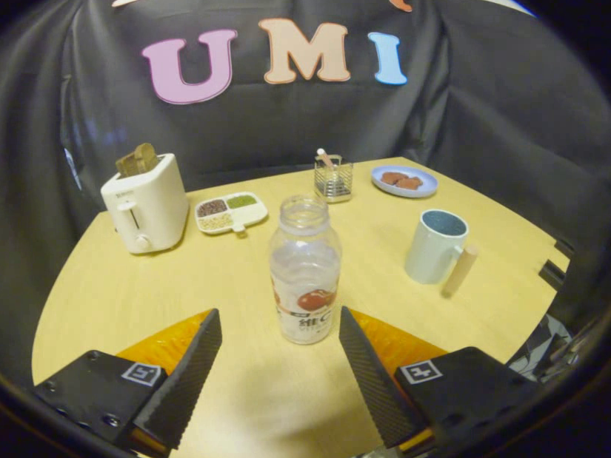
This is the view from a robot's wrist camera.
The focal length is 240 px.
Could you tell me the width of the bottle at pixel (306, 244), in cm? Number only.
5.7

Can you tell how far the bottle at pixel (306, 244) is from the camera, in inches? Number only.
7.2

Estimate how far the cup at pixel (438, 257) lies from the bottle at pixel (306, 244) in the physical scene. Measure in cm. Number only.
23.3

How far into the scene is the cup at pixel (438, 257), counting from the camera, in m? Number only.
0.295

